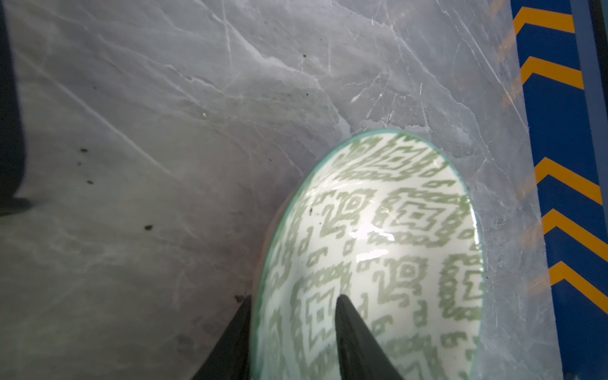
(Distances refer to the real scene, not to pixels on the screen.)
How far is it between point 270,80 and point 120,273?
0.368 ft

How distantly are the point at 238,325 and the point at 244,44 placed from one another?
12.7cm

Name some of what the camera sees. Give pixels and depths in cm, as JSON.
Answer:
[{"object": "pale green patterned bowl", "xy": [378, 231], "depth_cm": 12.7}]

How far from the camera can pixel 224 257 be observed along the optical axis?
104mm

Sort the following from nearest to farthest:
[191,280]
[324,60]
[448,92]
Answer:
[191,280], [324,60], [448,92]

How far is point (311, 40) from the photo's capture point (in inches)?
5.52

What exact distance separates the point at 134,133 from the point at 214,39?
0.060 m

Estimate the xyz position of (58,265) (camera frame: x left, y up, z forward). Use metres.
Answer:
(0.086, -0.027, 0.077)

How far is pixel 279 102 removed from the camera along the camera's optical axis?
12.5 cm

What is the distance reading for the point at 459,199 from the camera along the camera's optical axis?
10.6 centimetres

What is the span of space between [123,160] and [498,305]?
0.359 m

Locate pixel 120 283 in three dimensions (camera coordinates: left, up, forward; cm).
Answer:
(7.0, -3.6, 8.5)

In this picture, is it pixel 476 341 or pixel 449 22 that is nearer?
pixel 476 341

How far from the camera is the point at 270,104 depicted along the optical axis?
123 mm

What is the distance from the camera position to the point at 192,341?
95 mm

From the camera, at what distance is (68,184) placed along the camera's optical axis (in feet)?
0.263

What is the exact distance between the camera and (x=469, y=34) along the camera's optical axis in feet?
0.839
